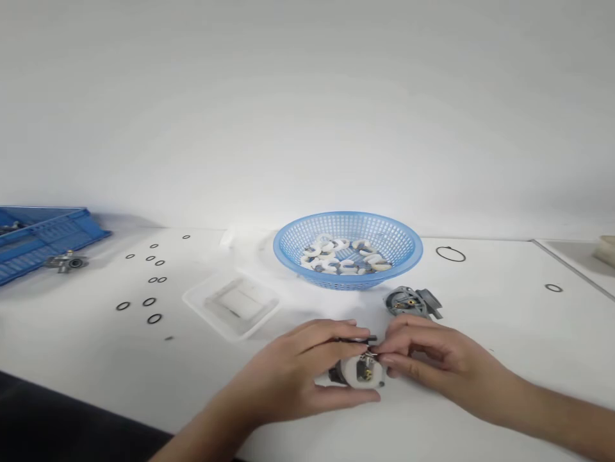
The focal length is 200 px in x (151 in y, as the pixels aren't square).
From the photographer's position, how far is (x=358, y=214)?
513mm

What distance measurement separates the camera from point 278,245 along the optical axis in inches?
15.86

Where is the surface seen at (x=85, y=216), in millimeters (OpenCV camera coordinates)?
(-737, -64, 636)

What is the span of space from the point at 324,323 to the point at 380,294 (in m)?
0.19

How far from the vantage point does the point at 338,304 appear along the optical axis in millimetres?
366

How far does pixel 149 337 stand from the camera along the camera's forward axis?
32.6 centimetres

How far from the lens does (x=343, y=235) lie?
1.759 feet

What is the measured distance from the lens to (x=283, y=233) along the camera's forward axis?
1.465ft

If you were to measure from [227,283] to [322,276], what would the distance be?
8.58 inches

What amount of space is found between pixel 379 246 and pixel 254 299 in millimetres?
320

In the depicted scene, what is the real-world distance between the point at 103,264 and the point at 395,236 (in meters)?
0.78

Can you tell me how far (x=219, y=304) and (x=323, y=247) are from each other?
10.64 inches

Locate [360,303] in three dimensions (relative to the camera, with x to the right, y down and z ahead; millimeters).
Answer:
(93, 170, 365)

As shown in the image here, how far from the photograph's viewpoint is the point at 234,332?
1.025 feet

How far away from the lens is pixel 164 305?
1.294ft

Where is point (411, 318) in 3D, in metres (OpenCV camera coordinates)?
(0.131, 0.147, 0.263)

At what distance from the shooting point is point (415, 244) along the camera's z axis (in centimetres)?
36.7

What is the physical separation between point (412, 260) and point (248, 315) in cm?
30.5
